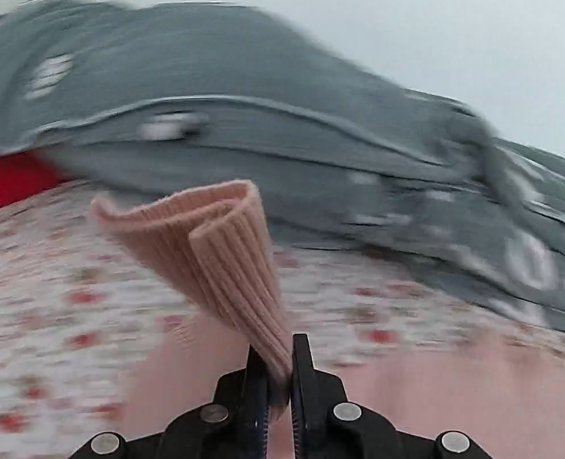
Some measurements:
Question: Looking at this photo, would you say pixel (538, 175) is nearer to the camera than pixel (493, 193)? (Y/N)
Answer: N.

Question: Looking at this photo, would you say pixel (13, 120) is nearer to the camera than pixel (395, 9)? (Y/N)
Answer: Y.

Question: Let me check the distance from pixel (13, 120) to pixel (327, 77).
Answer: Around 18.1 in.

Question: how far apart pixel (216, 69) and pixel (493, 193)
Answer: Around 15.7 in.

Question: I need the actual distance from pixel (210, 182) to pixel (395, 9), not the on-screen one.
Answer: Around 21.4 in.

Question: Depth reading at pixel (210, 182)?
Answer: Around 16.9 in.

